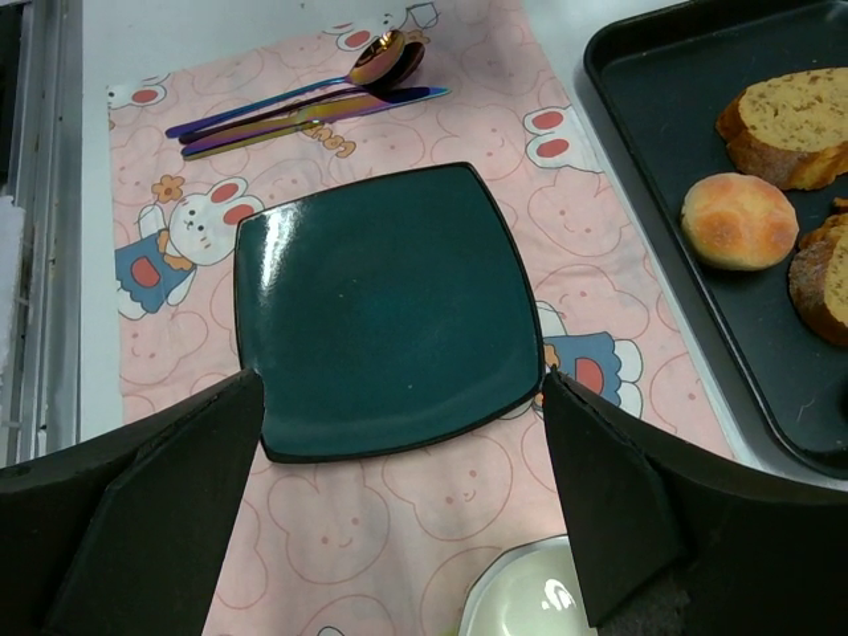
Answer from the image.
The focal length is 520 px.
Say whether the plate at pixel (386, 305) is less than 8 cm from the pincer tips. Answer yes or no.
no

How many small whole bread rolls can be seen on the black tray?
One

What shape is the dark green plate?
Square with gently curved sides

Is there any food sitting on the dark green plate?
No, it's empty

